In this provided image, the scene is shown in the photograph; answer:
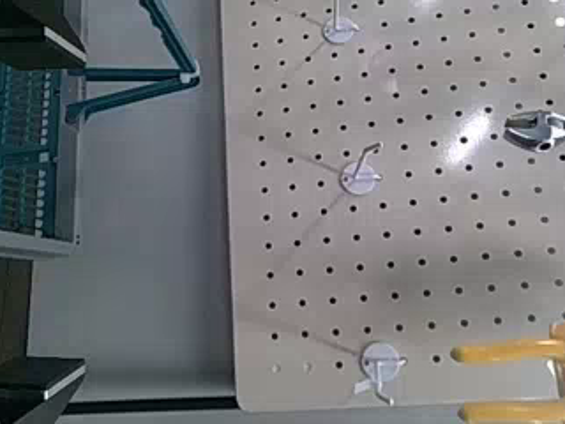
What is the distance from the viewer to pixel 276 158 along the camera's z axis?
0.400 meters

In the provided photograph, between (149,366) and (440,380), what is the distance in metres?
0.293

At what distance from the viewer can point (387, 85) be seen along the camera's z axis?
1.320 feet

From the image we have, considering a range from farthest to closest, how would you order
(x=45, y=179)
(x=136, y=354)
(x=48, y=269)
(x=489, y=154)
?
(x=48, y=269), (x=136, y=354), (x=489, y=154), (x=45, y=179)

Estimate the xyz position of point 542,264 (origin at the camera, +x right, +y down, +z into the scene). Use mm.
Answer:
(235, 47, 347)

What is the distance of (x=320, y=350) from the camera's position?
353 millimetres

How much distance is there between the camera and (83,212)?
17.96 inches

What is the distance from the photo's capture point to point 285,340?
35.9 cm

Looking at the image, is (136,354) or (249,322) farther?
(136,354)

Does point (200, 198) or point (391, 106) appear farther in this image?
point (200, 198)

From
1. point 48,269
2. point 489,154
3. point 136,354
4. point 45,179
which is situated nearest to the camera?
point 45,179

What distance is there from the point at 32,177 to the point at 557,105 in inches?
19.43

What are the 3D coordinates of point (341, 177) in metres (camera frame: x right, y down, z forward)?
(0.059, -0.035, 0.383)

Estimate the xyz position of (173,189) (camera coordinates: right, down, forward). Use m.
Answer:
(-0.128, -0.026, 0.447)

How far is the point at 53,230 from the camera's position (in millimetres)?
312

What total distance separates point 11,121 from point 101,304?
0.699ft

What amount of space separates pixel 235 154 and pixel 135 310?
207 mm

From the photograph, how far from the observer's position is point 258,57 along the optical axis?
16.95 inches

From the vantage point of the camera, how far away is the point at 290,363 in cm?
35.4

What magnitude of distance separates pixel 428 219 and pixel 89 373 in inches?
15.64

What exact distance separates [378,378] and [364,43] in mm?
341

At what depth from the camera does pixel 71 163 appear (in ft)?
1.055
